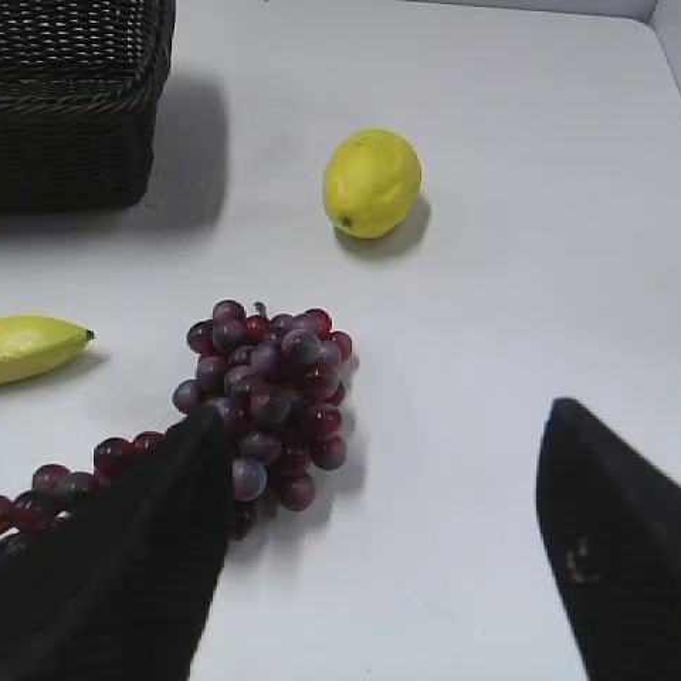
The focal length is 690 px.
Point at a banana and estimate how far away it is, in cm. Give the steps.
Pixel: (12, 348)
Edges: (7, 318), (19, 379)
Span in pixels = √((19 - 7)² + (379 - 318)²) = 62 px
Real span ≈ 3.3 cm
Distance from the camera = focal length × real span / span in pixels = 690 × 3.3 / 62 = 36.7 cm
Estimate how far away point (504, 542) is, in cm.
34.3
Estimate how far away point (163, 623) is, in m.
0.086
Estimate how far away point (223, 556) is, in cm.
11.4
